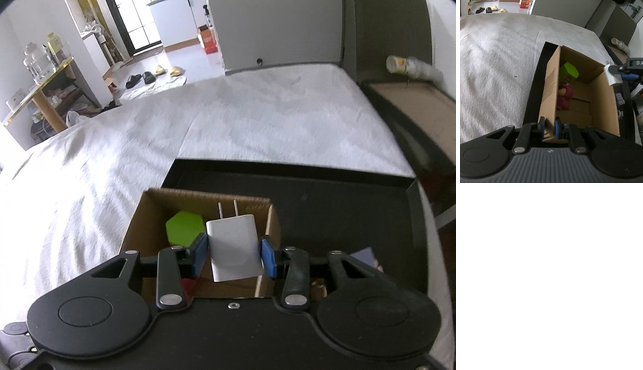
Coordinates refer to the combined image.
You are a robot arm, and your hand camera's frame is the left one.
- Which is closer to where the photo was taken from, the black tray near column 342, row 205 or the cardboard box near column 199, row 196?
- The cardboard box.
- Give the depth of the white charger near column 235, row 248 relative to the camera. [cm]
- 12.4 centimeters.
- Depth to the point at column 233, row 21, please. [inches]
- 42.5 inches.
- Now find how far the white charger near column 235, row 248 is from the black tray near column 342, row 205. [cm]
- 21.8 centimeters.
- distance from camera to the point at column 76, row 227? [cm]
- 35.4 centimeters.
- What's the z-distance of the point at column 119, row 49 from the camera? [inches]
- 93.2 inches.
